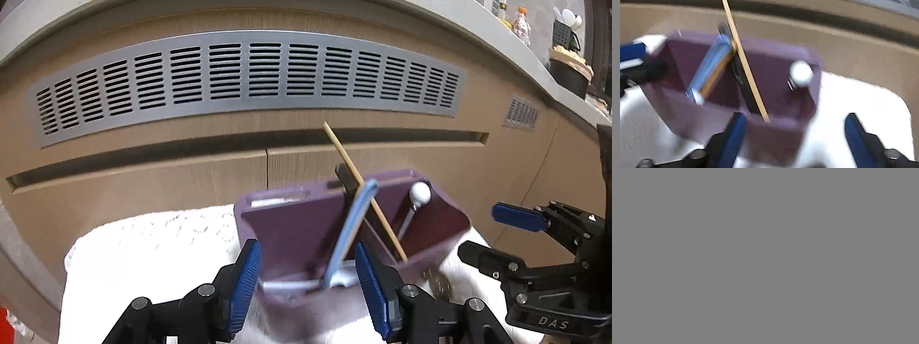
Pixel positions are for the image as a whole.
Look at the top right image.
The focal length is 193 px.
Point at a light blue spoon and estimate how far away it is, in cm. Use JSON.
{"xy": [711, 68], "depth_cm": 17.0}
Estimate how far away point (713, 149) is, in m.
0.080
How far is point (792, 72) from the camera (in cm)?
18.1
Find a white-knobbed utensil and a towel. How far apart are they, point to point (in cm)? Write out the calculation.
White-knobbed utensil: pixel (800, 73), depth ≈ 17.6 cm
Towel: pixel (873, 112), depth ≈ 26.0 cm
Offset in the image plane ≈ 12.7 cm
Depth offset = 26.0 - 17.6 = 8.4 cm
Total distance = sqrt(offset in the image plane^2 + depth offset^2) = sqrt(12.7^2 + 8.4^2) = 15.2 cm
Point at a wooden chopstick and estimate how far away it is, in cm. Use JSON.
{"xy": [742, 56], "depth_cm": 17.7}
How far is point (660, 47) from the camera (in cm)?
18.3
